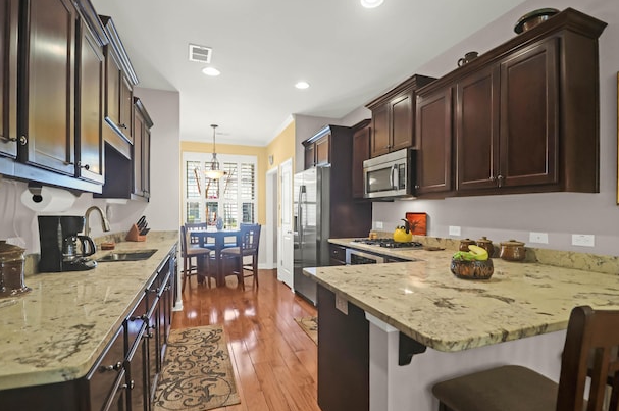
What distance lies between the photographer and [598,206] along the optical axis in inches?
72.3

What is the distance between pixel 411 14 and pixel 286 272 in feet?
13.5

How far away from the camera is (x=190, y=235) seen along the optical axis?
5.30 metres

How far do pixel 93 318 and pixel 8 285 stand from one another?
1.83 ft

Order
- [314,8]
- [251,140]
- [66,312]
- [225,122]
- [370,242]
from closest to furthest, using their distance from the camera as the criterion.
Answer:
[66,312] → [314,8] → [370,242] → [225,122] → [251,140]

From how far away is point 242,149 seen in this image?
700 centimetres

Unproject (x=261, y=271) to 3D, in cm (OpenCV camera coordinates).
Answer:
(-99, 139, 650)

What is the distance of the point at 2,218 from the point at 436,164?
9.49 ft

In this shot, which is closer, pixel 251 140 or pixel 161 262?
pixel 161 262

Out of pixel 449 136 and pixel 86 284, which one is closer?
pixel 86 284

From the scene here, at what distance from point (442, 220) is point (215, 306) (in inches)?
119

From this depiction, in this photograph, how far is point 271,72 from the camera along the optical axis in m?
3.49

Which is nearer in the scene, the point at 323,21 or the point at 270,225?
the point at 323,21

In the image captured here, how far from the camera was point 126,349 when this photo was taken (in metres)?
1.19

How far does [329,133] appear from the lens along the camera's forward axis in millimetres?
4242

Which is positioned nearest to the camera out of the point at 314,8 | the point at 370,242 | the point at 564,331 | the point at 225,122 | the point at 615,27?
the point at 564,331

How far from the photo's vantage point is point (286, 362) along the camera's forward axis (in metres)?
2.64

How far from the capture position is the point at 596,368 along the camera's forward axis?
0.79 metres

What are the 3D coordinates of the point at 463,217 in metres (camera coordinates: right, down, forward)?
(1.41, 0.11, 2.81)

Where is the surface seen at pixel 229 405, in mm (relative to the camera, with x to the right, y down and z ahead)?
(-528, 1331, 2072)

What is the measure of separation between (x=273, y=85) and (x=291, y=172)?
67.3 inches

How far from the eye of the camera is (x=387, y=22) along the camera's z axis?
2519 millimetres

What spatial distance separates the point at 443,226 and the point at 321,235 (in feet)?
5.20
